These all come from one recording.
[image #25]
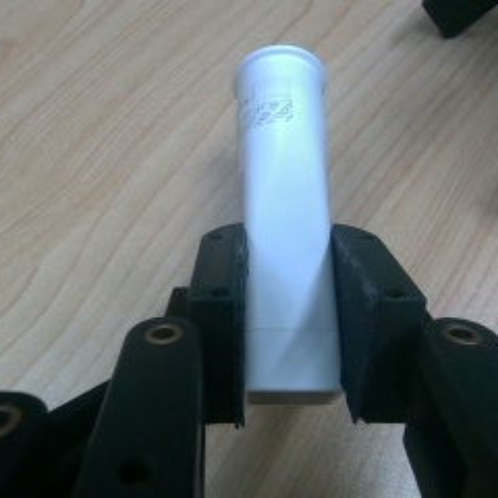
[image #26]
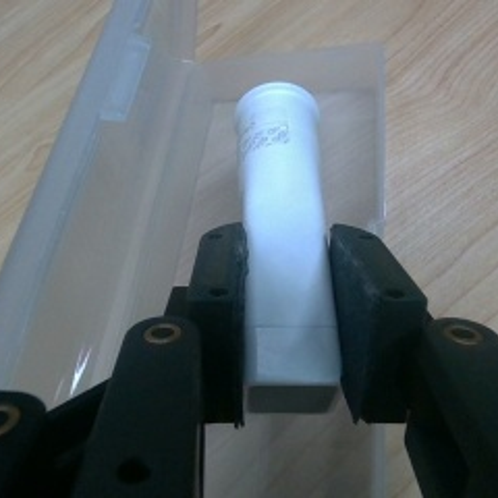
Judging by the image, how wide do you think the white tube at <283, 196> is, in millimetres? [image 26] 18
